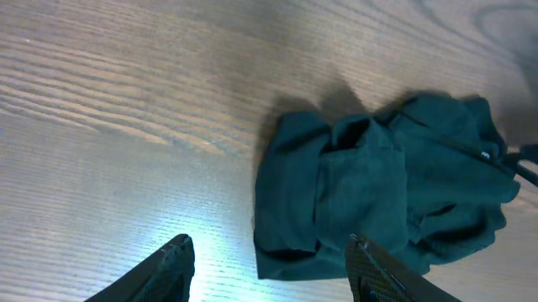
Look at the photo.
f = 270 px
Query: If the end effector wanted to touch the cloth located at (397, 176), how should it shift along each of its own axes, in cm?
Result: 11.8 cm right; 6.1 cm down; 14.8 cm forward
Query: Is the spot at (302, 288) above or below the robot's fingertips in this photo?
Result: below
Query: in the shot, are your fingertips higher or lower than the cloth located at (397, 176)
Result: lower
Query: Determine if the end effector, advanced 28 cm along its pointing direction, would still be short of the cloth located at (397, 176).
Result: no
